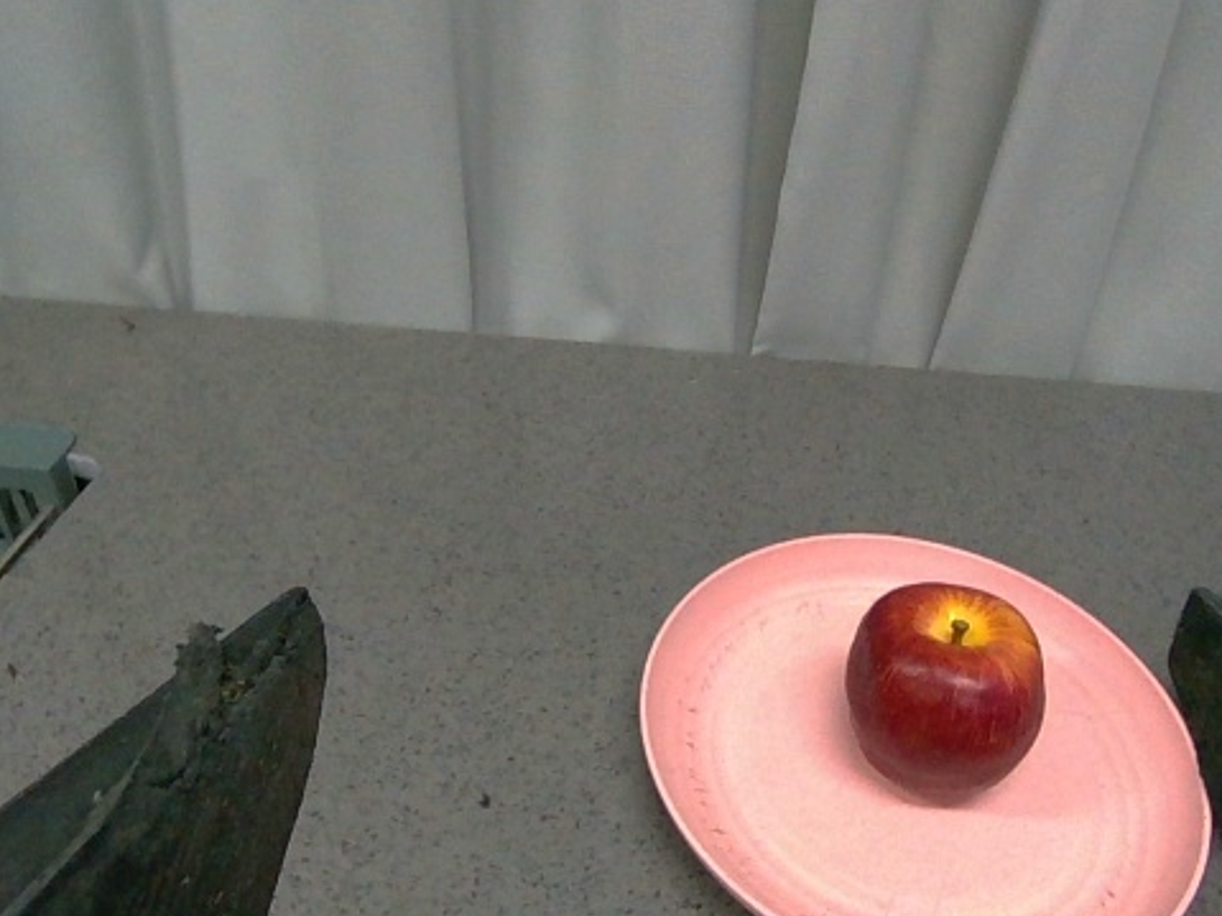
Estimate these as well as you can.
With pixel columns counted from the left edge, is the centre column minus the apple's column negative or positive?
negative

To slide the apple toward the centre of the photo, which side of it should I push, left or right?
right

